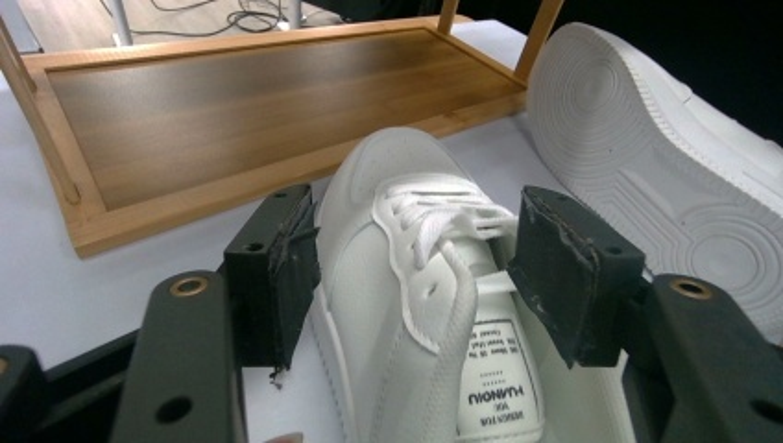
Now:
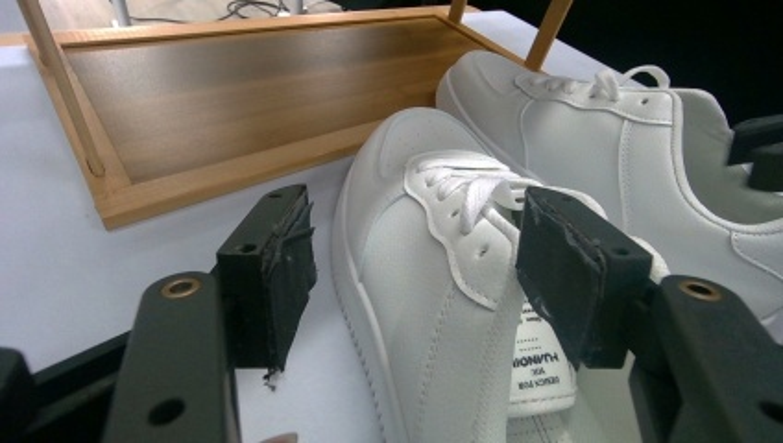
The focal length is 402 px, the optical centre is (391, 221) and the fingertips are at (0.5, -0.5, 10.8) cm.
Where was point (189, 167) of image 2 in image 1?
[167, 191]
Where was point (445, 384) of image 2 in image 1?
[392, 428]
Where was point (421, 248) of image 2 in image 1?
[383, 279]
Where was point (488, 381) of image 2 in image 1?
[430, 429]
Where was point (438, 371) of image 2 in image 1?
[387, 414]
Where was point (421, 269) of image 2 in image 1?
[381, 302]
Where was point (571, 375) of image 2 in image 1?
[537, 409]
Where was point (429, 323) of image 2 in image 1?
[382, 362]
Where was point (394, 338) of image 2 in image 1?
[355, 372]
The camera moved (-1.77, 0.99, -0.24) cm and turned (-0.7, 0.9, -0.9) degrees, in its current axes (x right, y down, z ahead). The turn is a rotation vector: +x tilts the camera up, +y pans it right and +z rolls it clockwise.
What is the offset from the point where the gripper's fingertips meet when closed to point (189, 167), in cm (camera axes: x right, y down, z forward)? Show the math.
Match in image 1: (167, 191)
Lens distortion: small
Corrected for the turn = (167, 191) rotated by (0.7, -0.9, 0.9) degrees = (159, 182)
Shift in x = 159 - 189 = -30 px
Pixels from centre = 159 - 391 = -232 px
Depth = (focal length · move right - pixels from centre · move ahead) / shift = (402 · (-1.77) - (-232) · (-0.24)) / (-30) = (-711.54 - 55.68) / (-30) = -767.22 / (-30) = 25.6 cm
Right of the camera = (x - centre x) · depth / focal length = (189 - 391) · 25.6 / 402 = -12.9 cm
Down from the camera = (y - centre y) · depth / focal length = (167 - 221) · 25.6 / 402 = -3.4 cm
Offset = (right, down, depth) - fingertips = (-12.9, -3.4, 25.6) - (0.5, -0.5, 10.8) = (-13.4, -2.9, 14.8) cm
Is that point where the fingertips would close? no
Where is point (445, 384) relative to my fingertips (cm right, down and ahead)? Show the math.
Match in image 1: (392, 428)
Lens distortion: small
Corrected for the turn = (392, 428) rotated by (0.7, -0.9, 0.9) degrees = (383, 422)
Shift in x = 383 - 445 = -62 px
Pixels from centre = 383 - 391 = -8 px
Depth = (focal length · move right - pixels from centre · move ahead) / shift = (402 · (-1.77) - (-8) · (-0.24)) / (-62) = (-711.54 - 1.92) / (-62) = -713.46 / (-62) = 11.5 cm
Right of the camera = (x - centre x) · depth / focal length = (445 - 391) · 11.5 / 402 = 1.5 cm
Down from the camera = (y - centre y) · depth / focal length = (384 - 221) · 11.5 / 402 = 4.7 cm
Offset = (right, down, depth) - fingertips = (1.5, 4.7, 11.5) - (0.5, -0.5, 10.8) = (1.0, 5.2, 0.7) cm
Is that point where the fingertips would close? no
